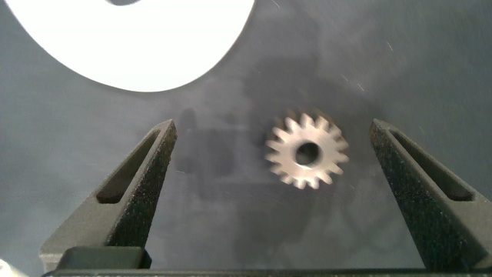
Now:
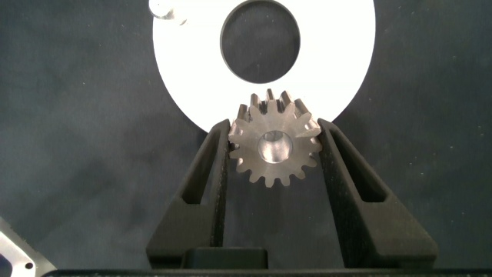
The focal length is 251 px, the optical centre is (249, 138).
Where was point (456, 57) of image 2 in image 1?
out of view
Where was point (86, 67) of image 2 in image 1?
out of view
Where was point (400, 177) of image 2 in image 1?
[332, 96]
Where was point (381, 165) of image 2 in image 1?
[306, 86]
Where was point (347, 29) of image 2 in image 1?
out of view
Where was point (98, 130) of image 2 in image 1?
out of view
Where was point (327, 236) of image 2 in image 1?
[267, 184]
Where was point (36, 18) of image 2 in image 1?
out of view
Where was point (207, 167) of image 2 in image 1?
on the gripper
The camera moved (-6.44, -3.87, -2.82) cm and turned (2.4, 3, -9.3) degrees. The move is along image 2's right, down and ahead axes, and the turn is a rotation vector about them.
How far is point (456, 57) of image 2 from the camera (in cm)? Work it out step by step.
In image 1: out of view, so can't triangulate
Depth by eye ≈ 15.3 cm
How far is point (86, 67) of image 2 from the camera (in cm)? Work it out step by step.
In image 1: out of view, so can't triangulate
Depth by eye ≈ 18.0 cm
